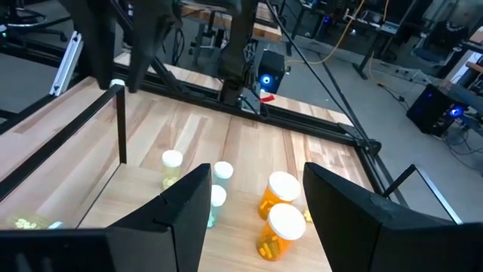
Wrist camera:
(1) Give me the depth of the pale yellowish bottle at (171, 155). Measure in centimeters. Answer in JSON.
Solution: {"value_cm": 32.6}
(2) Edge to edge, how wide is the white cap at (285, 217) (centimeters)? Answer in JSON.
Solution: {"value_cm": 4.5}
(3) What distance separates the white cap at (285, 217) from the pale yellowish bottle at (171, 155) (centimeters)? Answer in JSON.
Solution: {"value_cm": 16.5}
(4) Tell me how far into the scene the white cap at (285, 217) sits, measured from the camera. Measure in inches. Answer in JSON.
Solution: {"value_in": 11.3}
